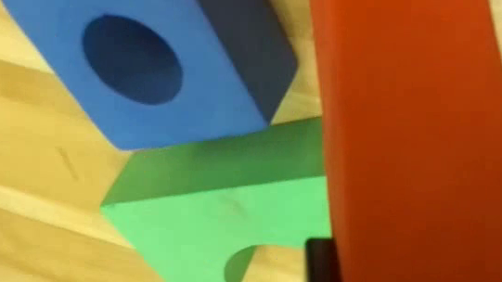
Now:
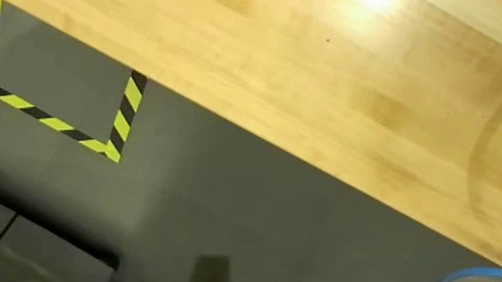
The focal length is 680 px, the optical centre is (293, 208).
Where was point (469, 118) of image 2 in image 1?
out of view
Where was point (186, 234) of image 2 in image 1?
out of view
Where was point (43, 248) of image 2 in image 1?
out of view
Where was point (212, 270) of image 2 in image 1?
on the gripper
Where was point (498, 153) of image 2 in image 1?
out of view
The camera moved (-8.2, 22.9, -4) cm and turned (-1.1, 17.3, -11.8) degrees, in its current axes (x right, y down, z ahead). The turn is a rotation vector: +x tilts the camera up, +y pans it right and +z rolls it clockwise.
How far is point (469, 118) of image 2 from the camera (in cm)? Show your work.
Match in image 1: out of view, so can't triangulate
Depth by eye ≈ 48.9 cm
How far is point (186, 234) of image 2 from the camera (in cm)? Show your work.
Match in image 1: out of view, so can't triangulate
Depth by eye ≈ 231.0 cm
